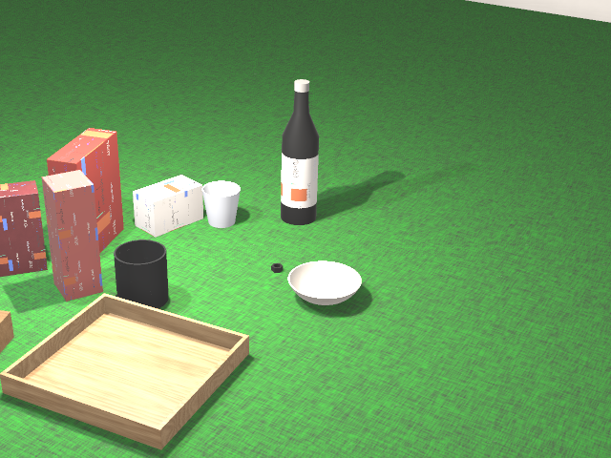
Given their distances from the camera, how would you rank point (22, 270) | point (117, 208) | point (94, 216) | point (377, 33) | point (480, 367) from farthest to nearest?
point (377, 33) → point (117, 208) → point (22, 270) → point (94, 216) → point (480, 367)

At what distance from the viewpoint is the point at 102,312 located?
5.157 feet

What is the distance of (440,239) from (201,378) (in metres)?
0.657

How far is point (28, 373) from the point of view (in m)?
1.416

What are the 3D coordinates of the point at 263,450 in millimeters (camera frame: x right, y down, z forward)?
(-60, 314, 1281)

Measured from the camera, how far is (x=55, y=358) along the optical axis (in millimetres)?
1458

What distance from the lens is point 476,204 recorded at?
79.33 inches

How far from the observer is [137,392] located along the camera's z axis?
138.5 centimetres

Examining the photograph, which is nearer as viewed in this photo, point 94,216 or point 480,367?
point 480,367

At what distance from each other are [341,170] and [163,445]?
1029mm

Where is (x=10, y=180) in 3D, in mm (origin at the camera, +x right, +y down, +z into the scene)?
(-671, -110, 2060)

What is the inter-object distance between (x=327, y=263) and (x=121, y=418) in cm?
54.9

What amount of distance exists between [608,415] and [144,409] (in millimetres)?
699

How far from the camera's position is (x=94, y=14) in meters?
3.381

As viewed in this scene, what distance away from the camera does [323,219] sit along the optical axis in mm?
1928

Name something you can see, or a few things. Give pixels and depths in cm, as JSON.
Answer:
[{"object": "mug", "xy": [141, 277], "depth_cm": 155.8}, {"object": "cup", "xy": [221, 202], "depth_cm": 184.4}]

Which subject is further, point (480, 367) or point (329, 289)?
point (329, 289)

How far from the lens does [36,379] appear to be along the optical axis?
140.8 cm
